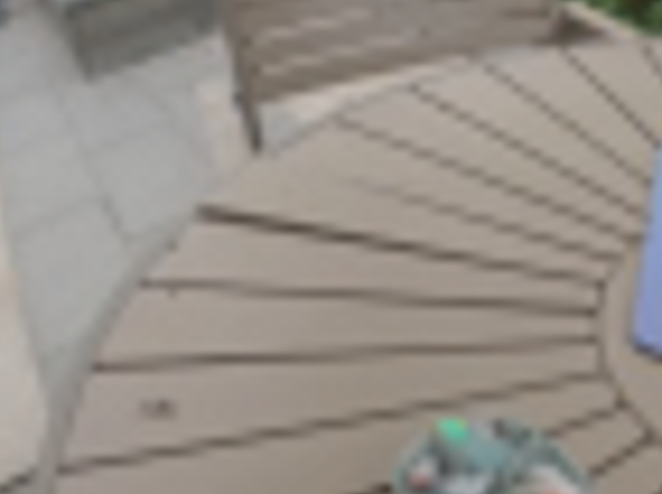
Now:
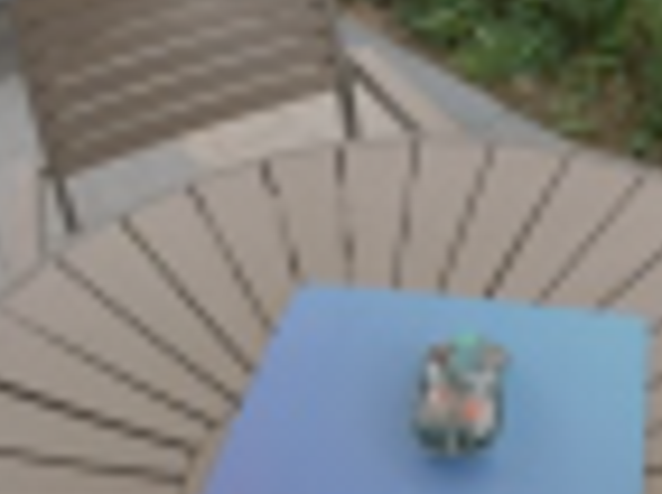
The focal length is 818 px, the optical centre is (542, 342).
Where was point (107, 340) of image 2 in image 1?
[435, 185]
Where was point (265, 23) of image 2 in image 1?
out of view
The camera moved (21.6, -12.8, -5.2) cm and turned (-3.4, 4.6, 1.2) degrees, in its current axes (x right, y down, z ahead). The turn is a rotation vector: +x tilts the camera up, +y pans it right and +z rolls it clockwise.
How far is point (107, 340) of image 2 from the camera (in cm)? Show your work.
Match in image 1: (435, 185)
Lens distortion: too large to triangulate
Estimated depth ≈ 55.4 cm
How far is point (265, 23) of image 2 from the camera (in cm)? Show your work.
Match in image 1: out of view, so can't triangulate
Estimated depth ≈ 106.5 cm
